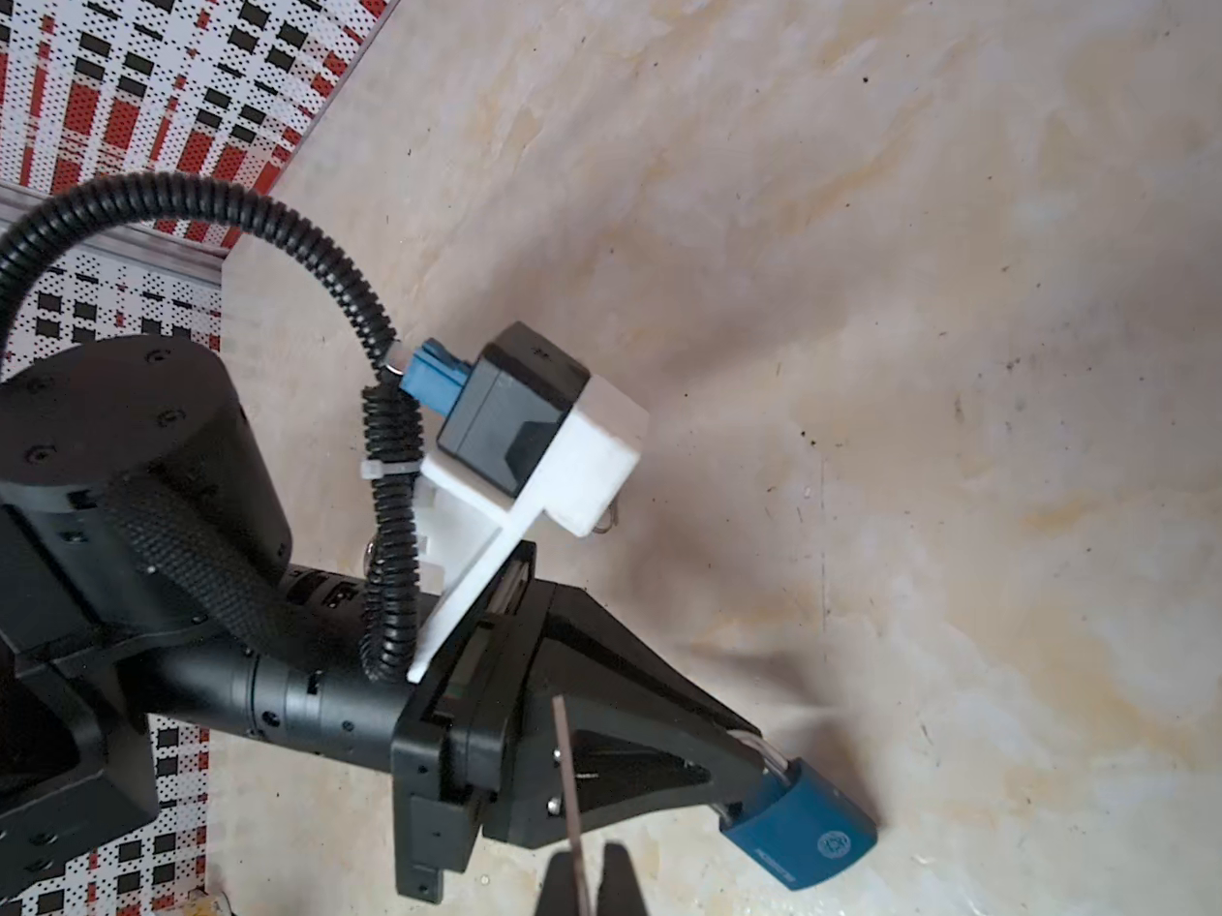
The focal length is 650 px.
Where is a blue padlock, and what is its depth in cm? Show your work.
Location: (801, 829)
Opposite edges: (757, 861), (824, 778)
Span in pixels = sqrt((824 - 757)^2 + (861 - 778)^2) = 107 px
True span ≈ 3.3 cm
Distance = focal length * true span / span in pixels = 650 * 3.3 / 107 = 20.0 cm
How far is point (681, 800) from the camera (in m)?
0.21
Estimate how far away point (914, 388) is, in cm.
21.4
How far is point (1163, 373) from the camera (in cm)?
17.0
